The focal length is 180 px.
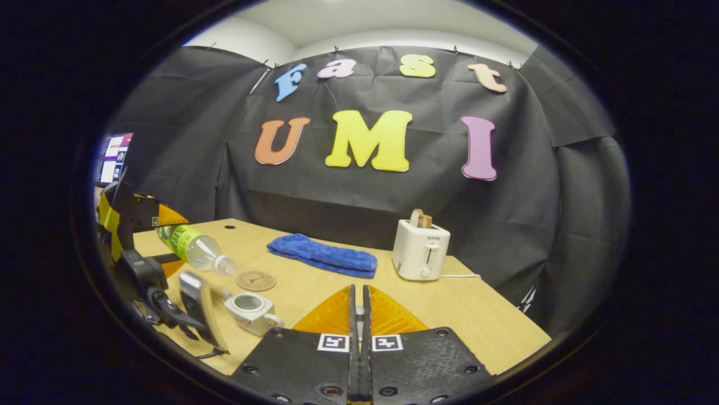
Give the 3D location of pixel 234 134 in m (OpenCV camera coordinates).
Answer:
(-0.846, -0.540, 0.876)

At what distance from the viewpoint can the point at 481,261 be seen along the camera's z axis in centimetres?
56.8

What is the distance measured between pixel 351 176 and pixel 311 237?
0.348 metres

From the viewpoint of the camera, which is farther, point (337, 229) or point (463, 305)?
point (337, 229)

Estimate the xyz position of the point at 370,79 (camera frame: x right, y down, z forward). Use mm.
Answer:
(47, -757, 712)

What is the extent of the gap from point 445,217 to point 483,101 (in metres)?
0.645

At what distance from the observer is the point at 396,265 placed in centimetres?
52.6

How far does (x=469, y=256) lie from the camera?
1.944 feet

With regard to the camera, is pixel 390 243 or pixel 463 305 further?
pixel 390 243

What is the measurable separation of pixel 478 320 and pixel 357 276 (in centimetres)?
34.3

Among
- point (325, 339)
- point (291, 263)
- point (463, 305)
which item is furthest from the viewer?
point (291, 263)

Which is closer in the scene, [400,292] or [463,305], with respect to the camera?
[463,305]

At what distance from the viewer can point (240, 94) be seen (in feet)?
2.692

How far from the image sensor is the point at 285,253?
53.0cm

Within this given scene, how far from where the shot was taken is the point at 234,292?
0.848 ft

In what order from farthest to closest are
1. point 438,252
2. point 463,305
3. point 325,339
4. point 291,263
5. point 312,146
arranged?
1. point 312,146
2. point 291,263
3. point 438,252
4. point 463,305
5. point 325,339

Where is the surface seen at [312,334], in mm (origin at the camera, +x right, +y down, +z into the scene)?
(-24, 72, 64)

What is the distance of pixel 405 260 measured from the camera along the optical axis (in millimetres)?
461

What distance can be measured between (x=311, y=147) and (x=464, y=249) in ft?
2.724

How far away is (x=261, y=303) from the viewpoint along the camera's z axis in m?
0.184

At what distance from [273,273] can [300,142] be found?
679 mm

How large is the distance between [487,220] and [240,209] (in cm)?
123.4

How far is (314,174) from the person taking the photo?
29.93 inches
